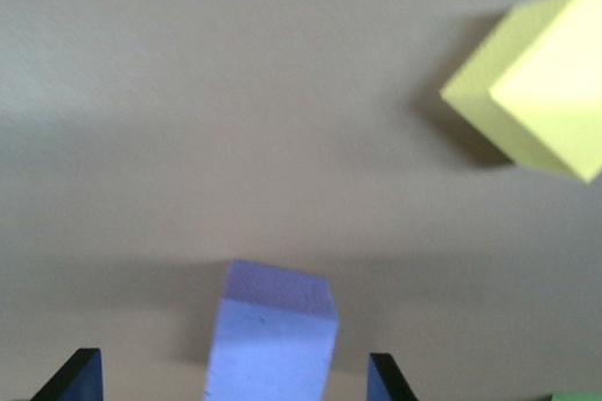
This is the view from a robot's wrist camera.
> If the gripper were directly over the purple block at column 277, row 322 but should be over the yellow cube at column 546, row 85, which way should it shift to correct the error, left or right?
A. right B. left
A
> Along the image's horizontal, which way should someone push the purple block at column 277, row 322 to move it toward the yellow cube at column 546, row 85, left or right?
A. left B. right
B
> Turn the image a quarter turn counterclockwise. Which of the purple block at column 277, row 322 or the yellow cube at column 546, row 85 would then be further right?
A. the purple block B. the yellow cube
A
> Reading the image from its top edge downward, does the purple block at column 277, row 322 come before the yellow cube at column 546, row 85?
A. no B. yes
A
